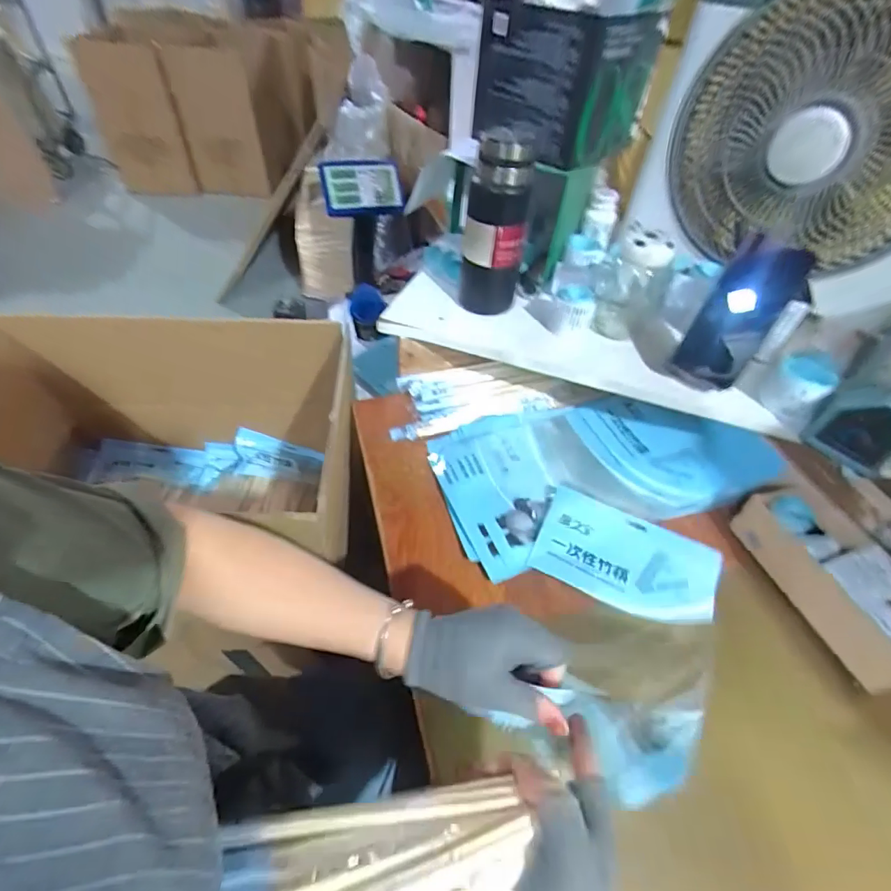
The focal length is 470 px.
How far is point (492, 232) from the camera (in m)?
0.57
